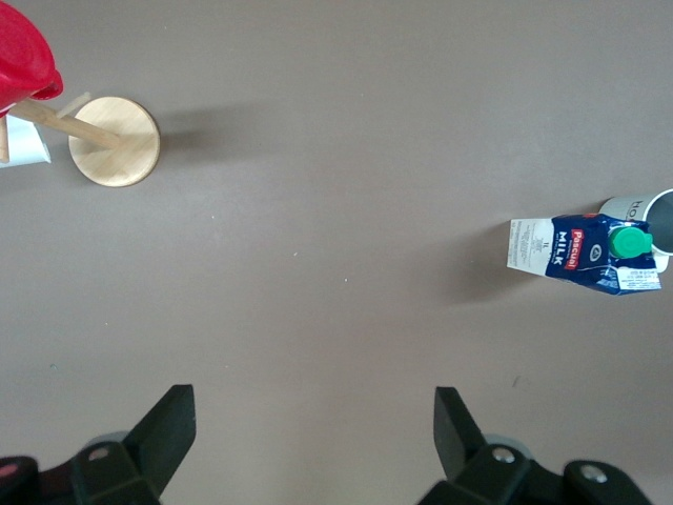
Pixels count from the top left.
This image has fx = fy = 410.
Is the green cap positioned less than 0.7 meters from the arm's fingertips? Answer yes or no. Yes
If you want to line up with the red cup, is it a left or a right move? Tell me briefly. Left, that's it.
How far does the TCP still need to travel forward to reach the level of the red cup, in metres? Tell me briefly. 0.162 meters along the approach axis.
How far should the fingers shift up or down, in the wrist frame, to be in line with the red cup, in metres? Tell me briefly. Approximately 0.189 meters up.
